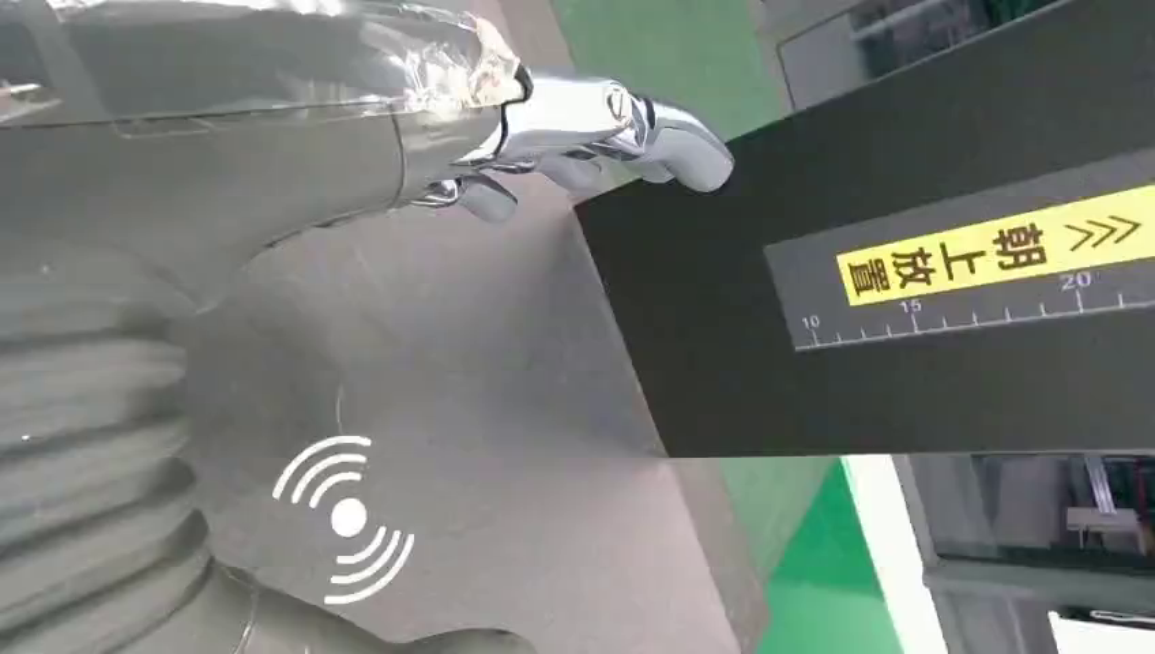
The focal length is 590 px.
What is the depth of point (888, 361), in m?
0.228
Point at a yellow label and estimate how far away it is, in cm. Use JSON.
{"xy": [1093, 232], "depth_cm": 17.9}
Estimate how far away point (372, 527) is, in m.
0.198
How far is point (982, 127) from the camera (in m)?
0.187
